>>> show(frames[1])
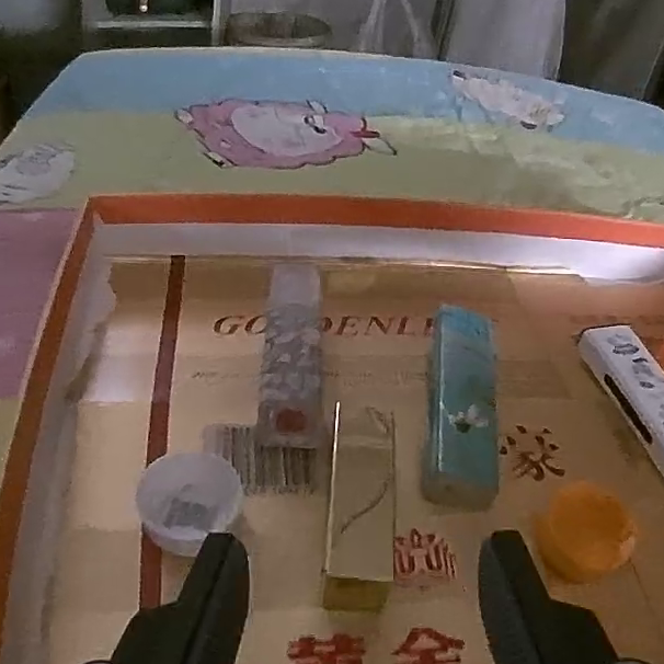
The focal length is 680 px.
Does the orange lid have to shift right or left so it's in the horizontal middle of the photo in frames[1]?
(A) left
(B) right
A
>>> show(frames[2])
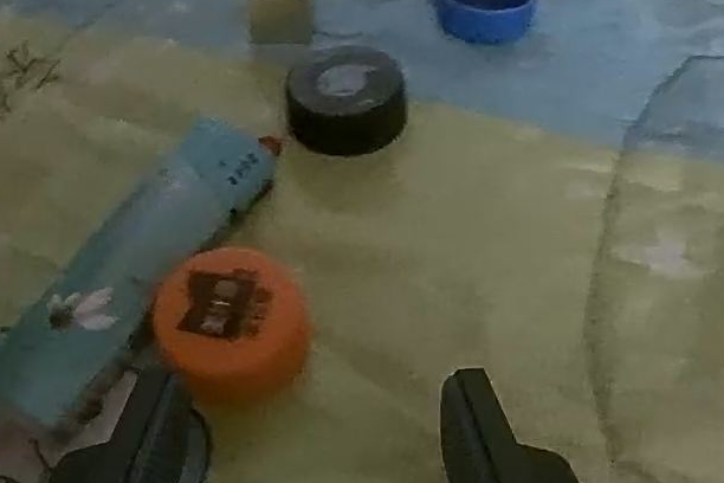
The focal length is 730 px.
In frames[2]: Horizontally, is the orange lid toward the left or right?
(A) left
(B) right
A
